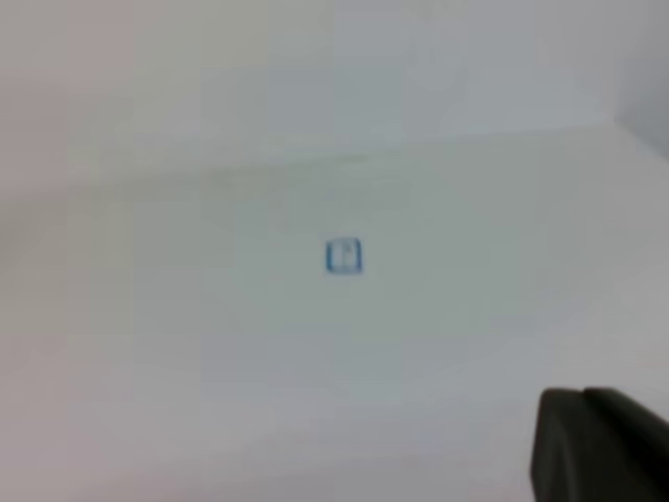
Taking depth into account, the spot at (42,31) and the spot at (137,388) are 11.8 inches apart.
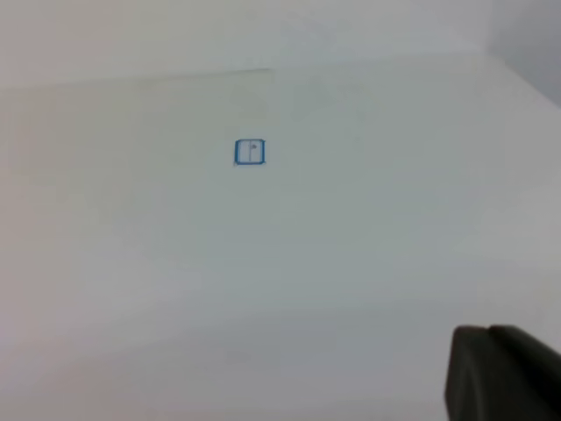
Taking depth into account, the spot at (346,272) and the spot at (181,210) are 4.9 inches apart.
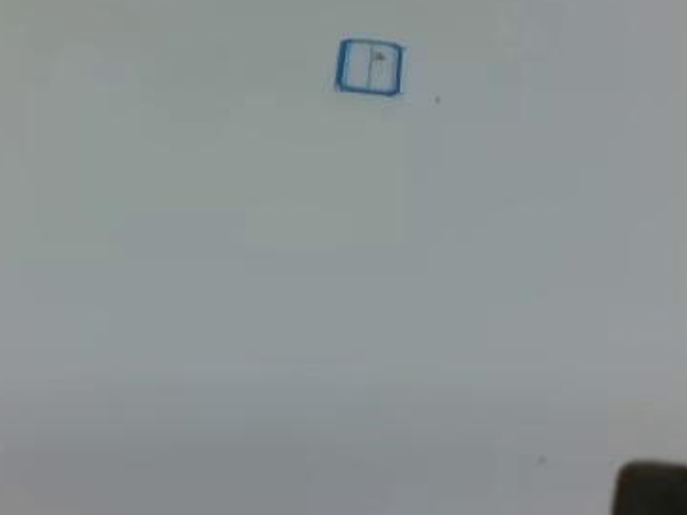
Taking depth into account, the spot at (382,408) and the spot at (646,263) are 4.1 inches apart.
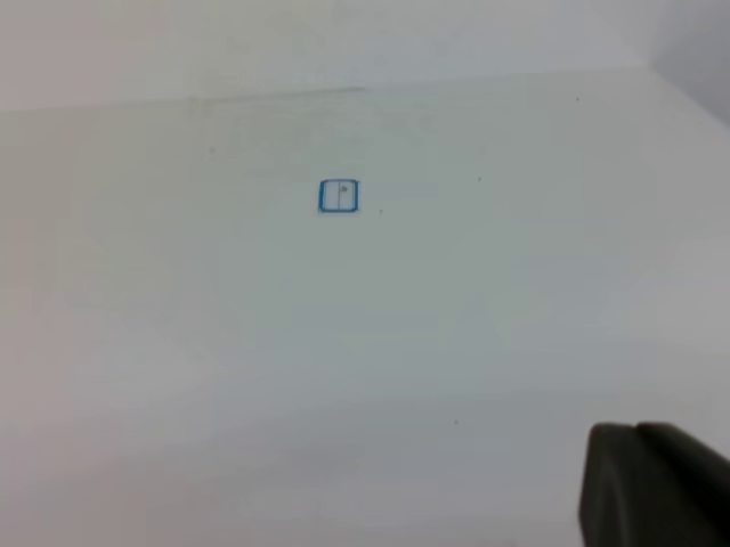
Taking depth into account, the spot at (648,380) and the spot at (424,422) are 4.1 inches apart.
